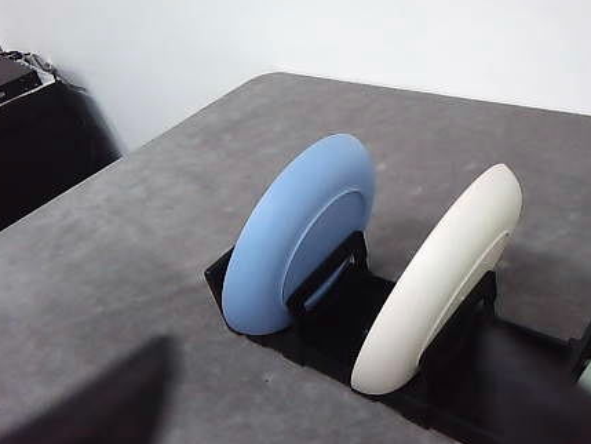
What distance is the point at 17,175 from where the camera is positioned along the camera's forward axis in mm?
1783

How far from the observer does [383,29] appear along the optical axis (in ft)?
3.020

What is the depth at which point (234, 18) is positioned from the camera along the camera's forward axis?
1146 millimetres

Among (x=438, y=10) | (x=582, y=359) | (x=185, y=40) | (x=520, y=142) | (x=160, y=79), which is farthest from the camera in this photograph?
(x=160, y=79)

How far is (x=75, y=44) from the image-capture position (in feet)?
5.462

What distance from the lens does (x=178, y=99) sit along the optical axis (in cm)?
146.6

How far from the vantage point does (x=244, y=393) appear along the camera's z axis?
0.560 metres

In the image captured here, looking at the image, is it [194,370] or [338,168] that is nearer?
[338,168]

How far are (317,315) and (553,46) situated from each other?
0.460 metres

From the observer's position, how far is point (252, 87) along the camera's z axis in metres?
1.126

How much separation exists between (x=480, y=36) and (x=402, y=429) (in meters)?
0.548

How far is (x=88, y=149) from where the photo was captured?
1.913m

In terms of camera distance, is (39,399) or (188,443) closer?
(188,443)

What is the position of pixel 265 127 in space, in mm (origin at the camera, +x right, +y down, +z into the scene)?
(-48, -149, 980)

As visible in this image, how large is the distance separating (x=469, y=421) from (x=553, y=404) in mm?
396

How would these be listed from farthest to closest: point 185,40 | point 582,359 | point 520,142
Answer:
point 185,40 → point 520,142 → point 582,359

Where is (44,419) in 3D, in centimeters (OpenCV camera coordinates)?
(-3.4, 2.7, 8.9)

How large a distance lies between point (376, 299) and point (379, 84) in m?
0.506

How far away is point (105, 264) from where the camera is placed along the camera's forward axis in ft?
2.575

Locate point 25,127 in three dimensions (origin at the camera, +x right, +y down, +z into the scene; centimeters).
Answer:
(-73.6, -25.9, 174.6)

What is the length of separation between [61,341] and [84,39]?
1133 millimetres

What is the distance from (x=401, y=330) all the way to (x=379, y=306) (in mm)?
204

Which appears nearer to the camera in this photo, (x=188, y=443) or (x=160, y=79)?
(x=188, y=443)
